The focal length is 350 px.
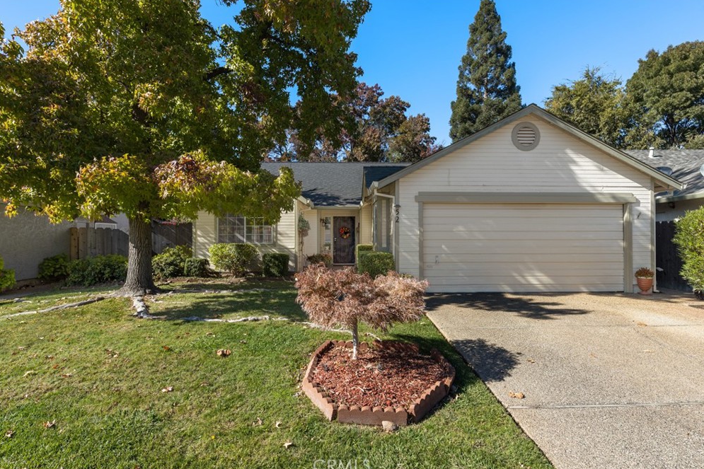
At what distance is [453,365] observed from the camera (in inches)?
174

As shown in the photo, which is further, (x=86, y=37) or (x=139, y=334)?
(x=86, y=37)

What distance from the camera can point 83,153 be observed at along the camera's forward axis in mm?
6502

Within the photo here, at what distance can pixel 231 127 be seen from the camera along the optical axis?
8.15 meters

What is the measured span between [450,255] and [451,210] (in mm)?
1154

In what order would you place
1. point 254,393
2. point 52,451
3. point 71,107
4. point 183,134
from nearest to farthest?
1. point 52,451
2. point 254,393
3. point 71,107
4. point 183,134

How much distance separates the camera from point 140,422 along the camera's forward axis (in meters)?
3.16

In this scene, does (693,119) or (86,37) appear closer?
(86,37)

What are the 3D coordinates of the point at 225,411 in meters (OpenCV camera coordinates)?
(-1.19, 1.67, 3.33)

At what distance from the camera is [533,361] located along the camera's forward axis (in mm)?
4594

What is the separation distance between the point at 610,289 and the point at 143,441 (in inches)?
415

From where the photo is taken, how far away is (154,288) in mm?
8664

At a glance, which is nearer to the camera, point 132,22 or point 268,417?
point 268,417

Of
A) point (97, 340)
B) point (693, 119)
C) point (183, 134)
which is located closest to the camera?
point (97, 340)

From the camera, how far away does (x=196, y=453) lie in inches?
108

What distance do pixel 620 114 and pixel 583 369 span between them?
2705cm

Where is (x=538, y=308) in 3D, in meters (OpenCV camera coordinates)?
(3.91, 1.54, 7.47)

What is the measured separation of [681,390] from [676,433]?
1.07m

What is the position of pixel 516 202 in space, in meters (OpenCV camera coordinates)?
(4.24, -0.82, 9.13)

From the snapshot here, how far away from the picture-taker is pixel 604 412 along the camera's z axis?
11.2 ft

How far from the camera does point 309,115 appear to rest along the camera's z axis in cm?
947

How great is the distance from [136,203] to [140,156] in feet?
3.70

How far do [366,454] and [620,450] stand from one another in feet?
6.67
